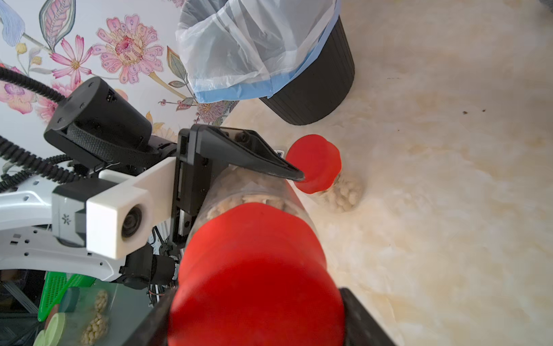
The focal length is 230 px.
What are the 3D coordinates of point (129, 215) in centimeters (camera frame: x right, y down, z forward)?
(-8.1, 2.2, 11.7)

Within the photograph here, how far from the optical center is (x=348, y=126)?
44.0cm

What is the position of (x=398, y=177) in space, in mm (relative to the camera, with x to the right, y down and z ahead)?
(179, 6, 355)

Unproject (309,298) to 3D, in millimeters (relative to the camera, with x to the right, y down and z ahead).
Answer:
(10, 37, 73)

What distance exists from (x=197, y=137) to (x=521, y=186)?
354 millimetres

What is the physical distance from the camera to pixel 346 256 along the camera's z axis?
1.159ft

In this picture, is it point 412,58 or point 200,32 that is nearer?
point 200,32

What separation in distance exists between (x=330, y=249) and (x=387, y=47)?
365 millimetres

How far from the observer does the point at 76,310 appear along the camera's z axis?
60.6cm

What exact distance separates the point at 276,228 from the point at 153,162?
0.167 m

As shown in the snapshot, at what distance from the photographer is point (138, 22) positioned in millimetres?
520

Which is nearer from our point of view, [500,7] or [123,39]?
[500,7]

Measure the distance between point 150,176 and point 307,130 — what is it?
0.383m

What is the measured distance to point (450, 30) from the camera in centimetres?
39.7

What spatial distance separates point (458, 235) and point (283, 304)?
1.018ft

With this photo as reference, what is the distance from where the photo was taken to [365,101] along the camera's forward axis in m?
0.438

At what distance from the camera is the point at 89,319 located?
0.614 meters

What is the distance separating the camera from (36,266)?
31.6 centimetres

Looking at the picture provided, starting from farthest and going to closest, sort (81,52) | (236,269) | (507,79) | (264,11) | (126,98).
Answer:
(126,98) → (81,52) → (507,79) → (264,11) → (236,269)

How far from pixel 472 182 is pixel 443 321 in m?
0.159

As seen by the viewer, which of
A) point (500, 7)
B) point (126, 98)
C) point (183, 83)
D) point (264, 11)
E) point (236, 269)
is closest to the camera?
point (236, 269)

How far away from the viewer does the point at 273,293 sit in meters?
0.072

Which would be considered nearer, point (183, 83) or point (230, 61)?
point (230, 61)
